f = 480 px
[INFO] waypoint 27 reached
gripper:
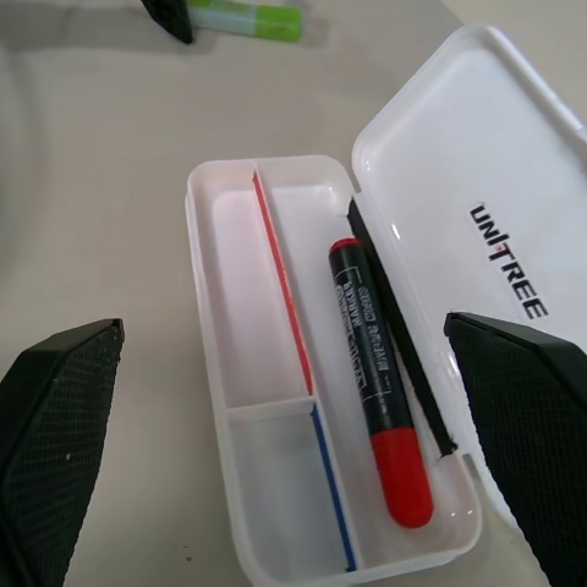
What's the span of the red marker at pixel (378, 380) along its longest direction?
12.3 centimetres.
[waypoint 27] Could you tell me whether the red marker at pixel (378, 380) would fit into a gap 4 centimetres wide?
Yes.
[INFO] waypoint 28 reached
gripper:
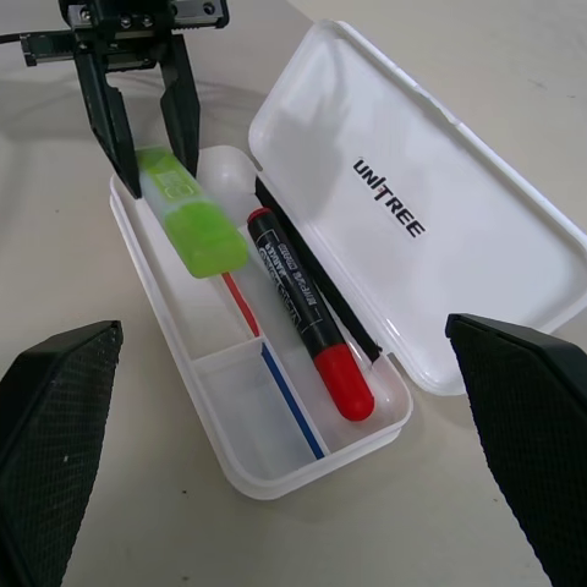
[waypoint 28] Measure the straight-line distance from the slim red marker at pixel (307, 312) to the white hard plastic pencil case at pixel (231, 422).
6.2 centimetres.
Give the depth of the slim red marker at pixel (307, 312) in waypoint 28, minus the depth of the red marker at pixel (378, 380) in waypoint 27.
3.9 centimetres.
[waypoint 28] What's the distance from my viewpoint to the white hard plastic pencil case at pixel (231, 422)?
21.5 centimetres.
